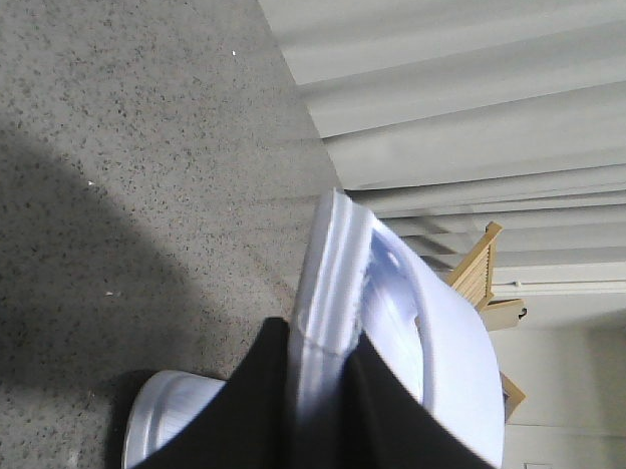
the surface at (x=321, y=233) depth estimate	4.0 inches
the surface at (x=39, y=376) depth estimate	9.2 inches
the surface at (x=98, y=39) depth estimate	11.2 inches
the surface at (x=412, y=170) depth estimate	34.5 inches
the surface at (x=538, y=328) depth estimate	71.6 inches
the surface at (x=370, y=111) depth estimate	28.2 inches
